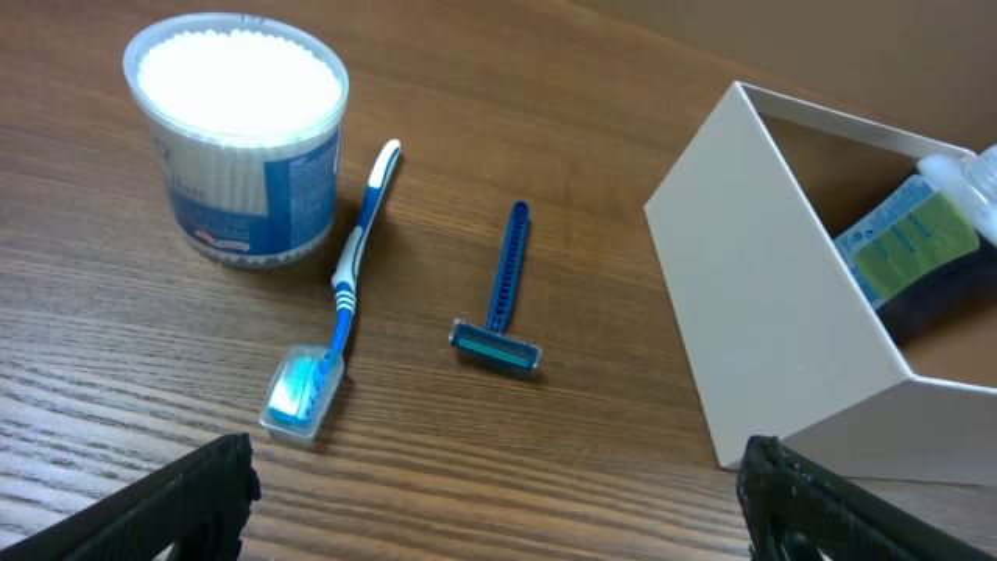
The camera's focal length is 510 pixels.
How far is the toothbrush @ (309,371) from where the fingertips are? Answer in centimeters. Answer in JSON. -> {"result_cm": 13.2}
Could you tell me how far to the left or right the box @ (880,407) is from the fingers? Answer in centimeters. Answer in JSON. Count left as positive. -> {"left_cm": -14.2}
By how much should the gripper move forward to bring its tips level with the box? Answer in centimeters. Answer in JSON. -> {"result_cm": 7.6}
